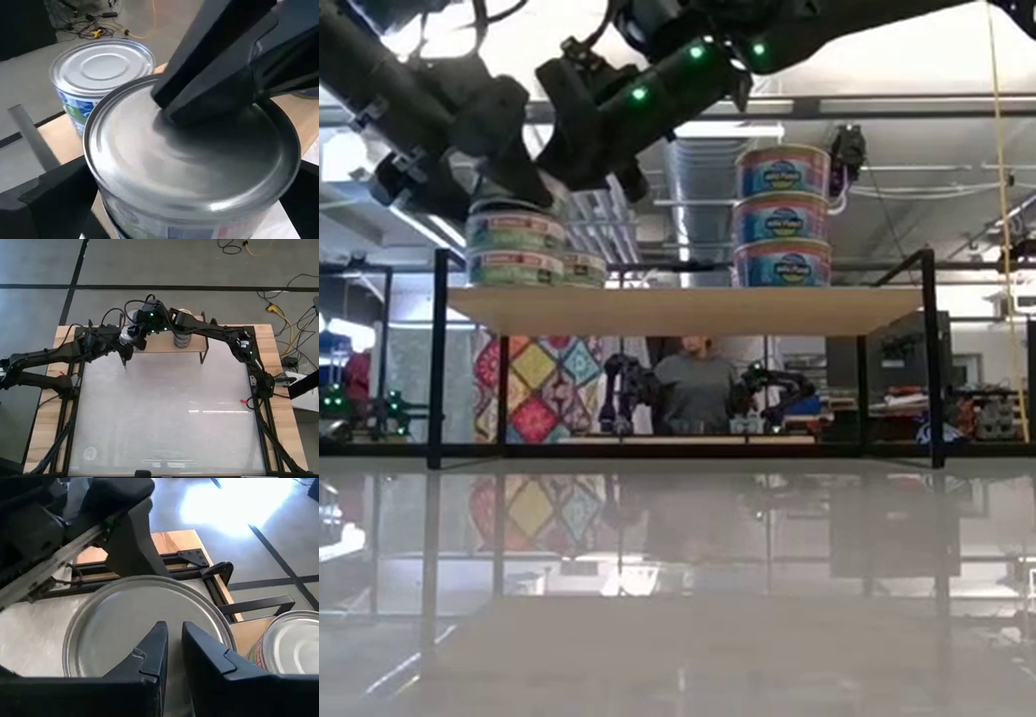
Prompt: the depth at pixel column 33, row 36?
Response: about 81.6 inches

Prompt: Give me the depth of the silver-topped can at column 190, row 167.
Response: about 3.0 inches

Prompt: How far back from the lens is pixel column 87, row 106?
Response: about 6.3 inches

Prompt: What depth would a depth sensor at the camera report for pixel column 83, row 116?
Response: about 6.6 inches

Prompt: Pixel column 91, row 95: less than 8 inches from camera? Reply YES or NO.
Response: YES

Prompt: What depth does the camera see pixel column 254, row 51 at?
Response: about 2.8 inches

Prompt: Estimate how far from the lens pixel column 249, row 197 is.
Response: about 2.7 inches

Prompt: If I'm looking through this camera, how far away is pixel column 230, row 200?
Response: about 2.7 inches

